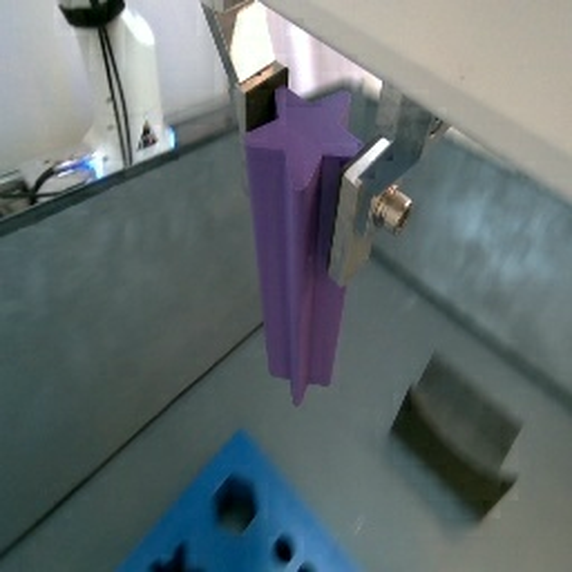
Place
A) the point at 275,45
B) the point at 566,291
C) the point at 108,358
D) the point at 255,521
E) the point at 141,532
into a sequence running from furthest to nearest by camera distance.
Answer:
the point at 275,45 > the point at 566,291 > the point at 108,358 > the point at 141,532 > the point at 255,521

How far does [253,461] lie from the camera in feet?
1.177

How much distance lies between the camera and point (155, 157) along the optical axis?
456 millimetres

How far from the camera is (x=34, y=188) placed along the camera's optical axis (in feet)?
2.043

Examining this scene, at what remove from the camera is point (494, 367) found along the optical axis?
1.728ft

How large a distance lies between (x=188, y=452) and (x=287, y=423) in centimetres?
12.2

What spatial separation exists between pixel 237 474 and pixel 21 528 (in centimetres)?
21.5

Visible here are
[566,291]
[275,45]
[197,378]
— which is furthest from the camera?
[275,45]

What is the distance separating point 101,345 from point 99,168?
1.012 ft

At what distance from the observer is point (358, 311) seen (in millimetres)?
568

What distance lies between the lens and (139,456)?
0.401m

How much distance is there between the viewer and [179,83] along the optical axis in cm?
94.3

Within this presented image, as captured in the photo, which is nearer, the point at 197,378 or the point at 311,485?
the point at 311,485

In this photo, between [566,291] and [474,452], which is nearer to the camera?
[474,452]

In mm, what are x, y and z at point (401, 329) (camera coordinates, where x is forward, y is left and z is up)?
(553, -193, -49)

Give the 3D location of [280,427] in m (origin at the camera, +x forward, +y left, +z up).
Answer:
(0.438, -0.001, -0.131)

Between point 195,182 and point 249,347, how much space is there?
0.619 feet

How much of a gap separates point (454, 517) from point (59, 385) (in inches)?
17.68

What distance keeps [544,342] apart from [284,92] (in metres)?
0.563

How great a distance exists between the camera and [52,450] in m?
0.359

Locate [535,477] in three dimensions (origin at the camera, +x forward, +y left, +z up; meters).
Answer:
(0.431, -0.318, -0.176)

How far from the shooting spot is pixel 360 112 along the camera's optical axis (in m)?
0.682
